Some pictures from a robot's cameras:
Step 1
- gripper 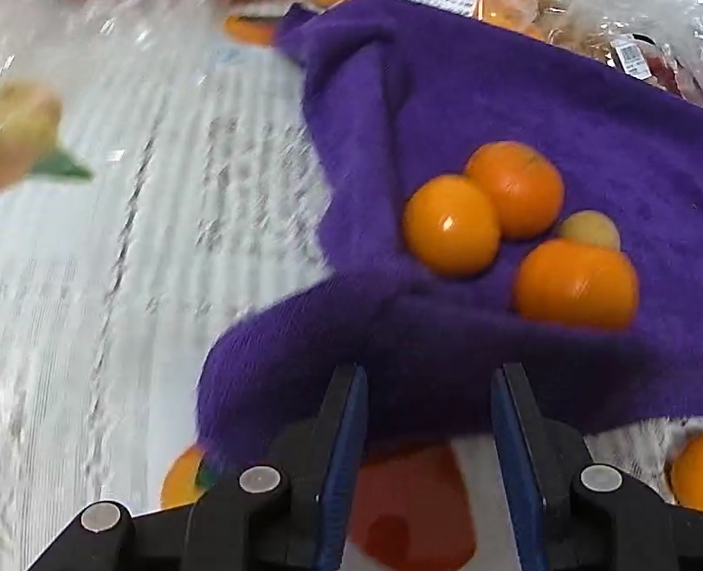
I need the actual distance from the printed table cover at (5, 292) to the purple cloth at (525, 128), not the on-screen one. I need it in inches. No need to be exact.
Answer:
About 10 inches apart.
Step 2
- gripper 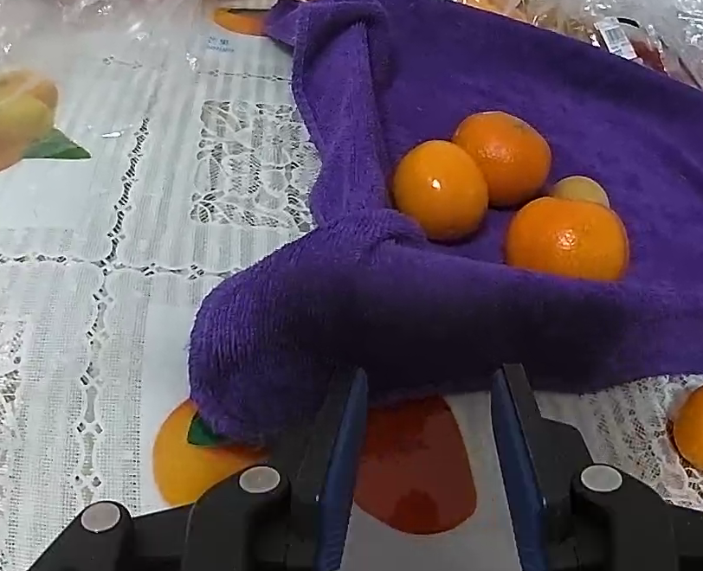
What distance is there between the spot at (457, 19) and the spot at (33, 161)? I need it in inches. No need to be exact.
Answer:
9 inches
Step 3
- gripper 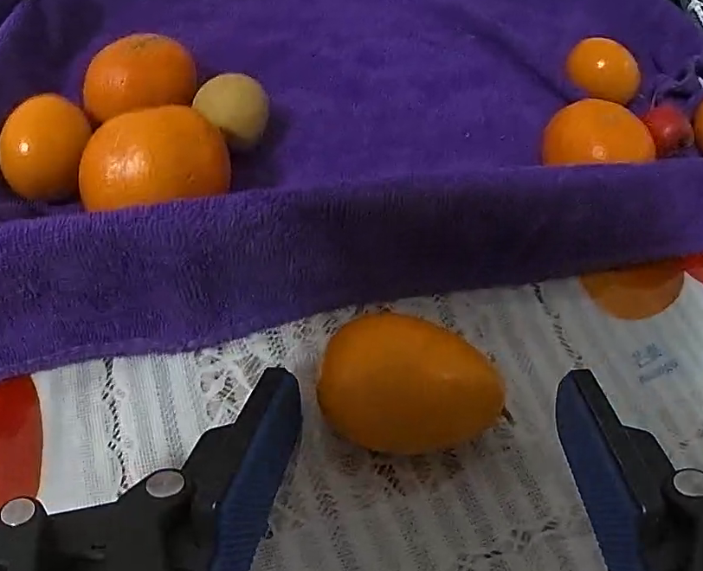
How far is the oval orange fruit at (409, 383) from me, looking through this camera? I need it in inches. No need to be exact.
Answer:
4 inches or so.
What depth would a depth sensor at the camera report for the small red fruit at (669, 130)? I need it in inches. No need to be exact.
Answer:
The small red fruit at (669, 130) sits about 7 inches away.
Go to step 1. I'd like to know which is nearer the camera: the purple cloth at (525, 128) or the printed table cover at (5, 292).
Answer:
That would be the printed table cover.
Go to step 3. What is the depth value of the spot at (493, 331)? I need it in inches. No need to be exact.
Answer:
It's about 6 inches away.
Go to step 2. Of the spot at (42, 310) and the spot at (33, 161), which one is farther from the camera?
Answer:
The spot at (33, 161) lies farther out.
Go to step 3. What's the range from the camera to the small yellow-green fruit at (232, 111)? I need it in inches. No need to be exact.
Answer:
Roughly 6 inches from the viewpoint.
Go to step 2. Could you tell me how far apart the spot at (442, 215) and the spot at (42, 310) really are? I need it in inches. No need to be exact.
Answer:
Approximately 5 inches.
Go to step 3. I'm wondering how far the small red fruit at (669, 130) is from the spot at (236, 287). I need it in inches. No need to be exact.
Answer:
approx 6 inches
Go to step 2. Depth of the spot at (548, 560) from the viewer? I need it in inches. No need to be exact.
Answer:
Approximately 3 inches.
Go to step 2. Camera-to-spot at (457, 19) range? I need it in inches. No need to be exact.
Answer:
About 11 inches from the camera.
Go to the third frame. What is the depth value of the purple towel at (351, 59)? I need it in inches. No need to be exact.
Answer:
About 8 inches from the camera.
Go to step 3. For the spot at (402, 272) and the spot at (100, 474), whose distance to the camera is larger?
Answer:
Probably the spot at (402, 272).
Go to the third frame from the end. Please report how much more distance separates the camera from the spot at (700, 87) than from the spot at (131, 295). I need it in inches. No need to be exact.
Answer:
The gap is 7 inches.
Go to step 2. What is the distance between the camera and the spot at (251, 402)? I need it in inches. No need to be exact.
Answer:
Roughly 5 inches from the viewpoint.
